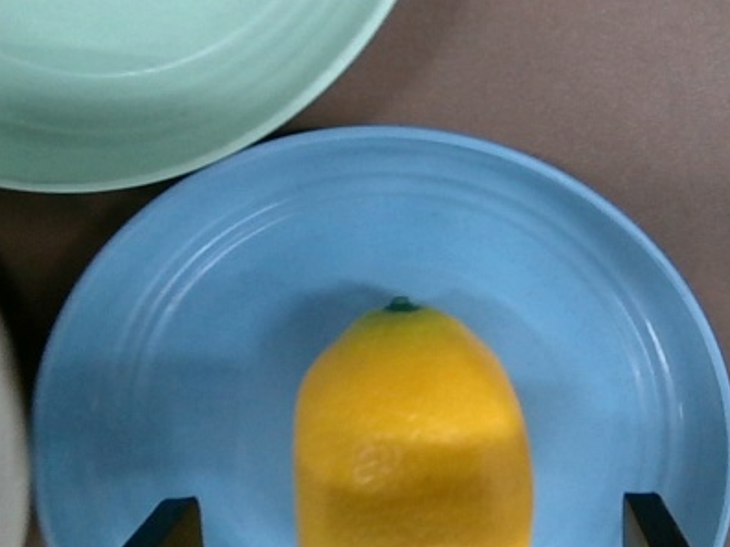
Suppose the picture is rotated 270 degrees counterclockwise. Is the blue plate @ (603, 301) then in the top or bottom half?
Bottom

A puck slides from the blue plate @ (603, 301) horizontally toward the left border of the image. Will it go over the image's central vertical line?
Yes

